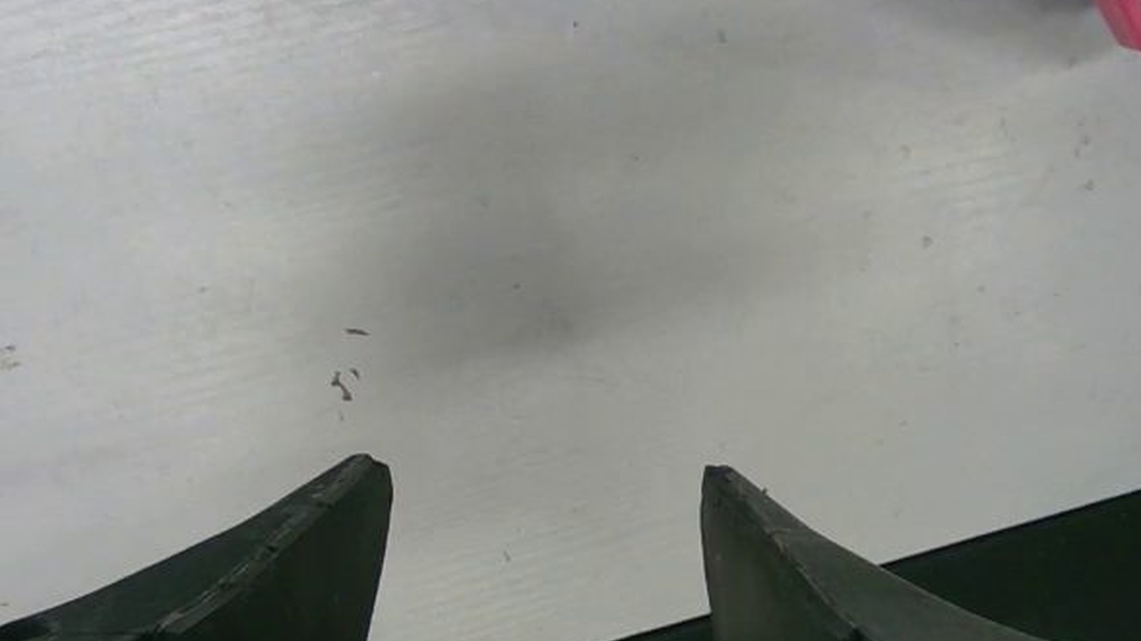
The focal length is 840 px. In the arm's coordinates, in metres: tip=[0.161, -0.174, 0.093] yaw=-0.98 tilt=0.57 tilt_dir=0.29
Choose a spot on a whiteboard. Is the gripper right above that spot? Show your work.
Whiteboard: pixel (566, 297)
Where the gripper would land: (495, 341)
Error right in the picture ~ 0.019 m
Error up in the picture ~ 0.012 m
Picture right, in the arm's axes = (cos(yaw), sin(yaw)) = (cos(-0.98), sin(-0.98)) = (0.557, -0.830)
Picture up, in the arm's axes = (-sin(yaw), cos(yaw)) = (0.830, 0.557)
Move = error right * picture right + error up * picture up = 0.019 * (0.557, -0.830) + 0.012 * (0.830, 0.557) = (0.021, -0.009) m
Target = tip + move = (0.161, -0.174) + (0.021, -0.009) = (0.182, -0.183) m
Distance to move = sqrt(0.021**2 + (-0.009)**2) = 0.023 m
Lined up (within 0.02 m)? 0.023 >= 0.02, so no
